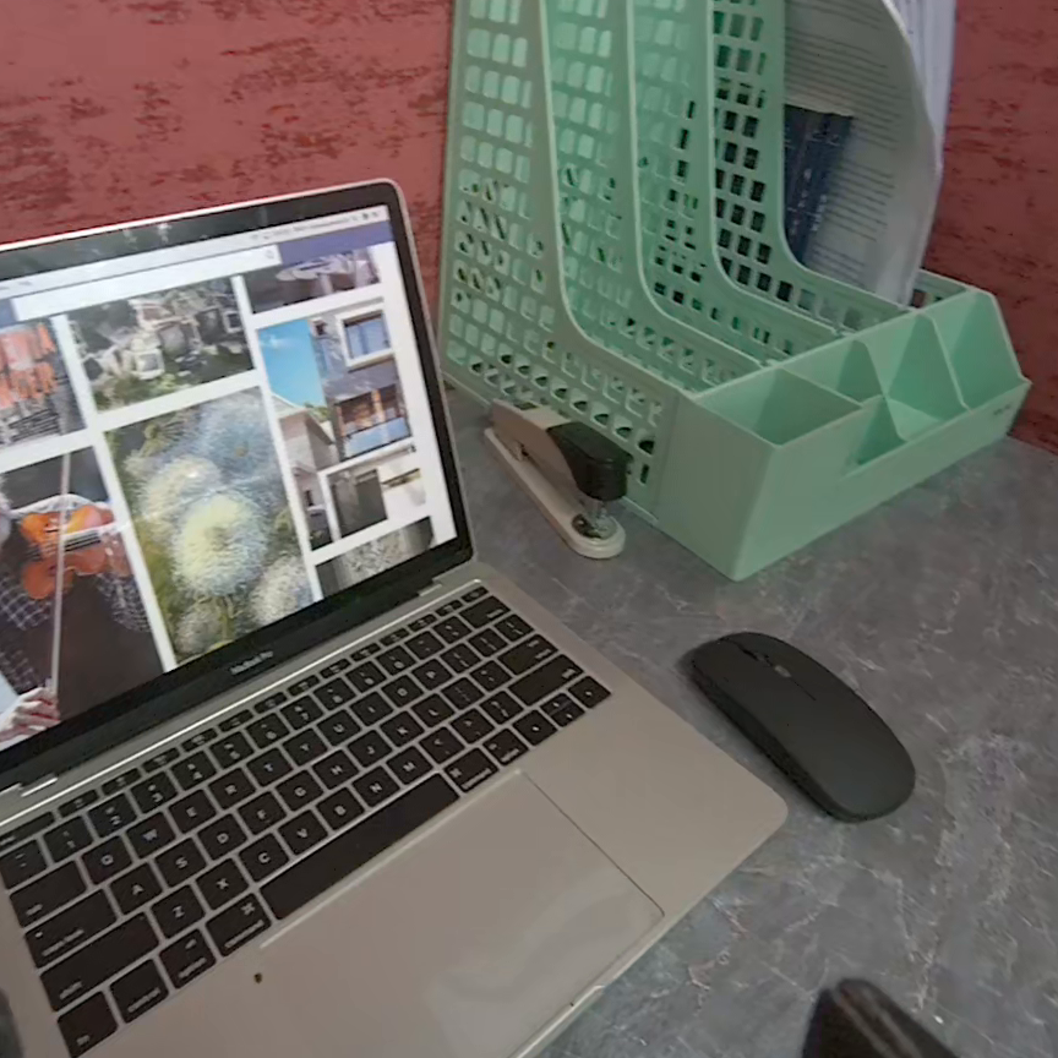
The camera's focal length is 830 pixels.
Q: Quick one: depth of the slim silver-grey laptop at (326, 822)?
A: The depth is 0.359m.
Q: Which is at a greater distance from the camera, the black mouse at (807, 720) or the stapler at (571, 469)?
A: That's the stapler.
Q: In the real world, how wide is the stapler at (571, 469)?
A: Best guess: 0.099m.
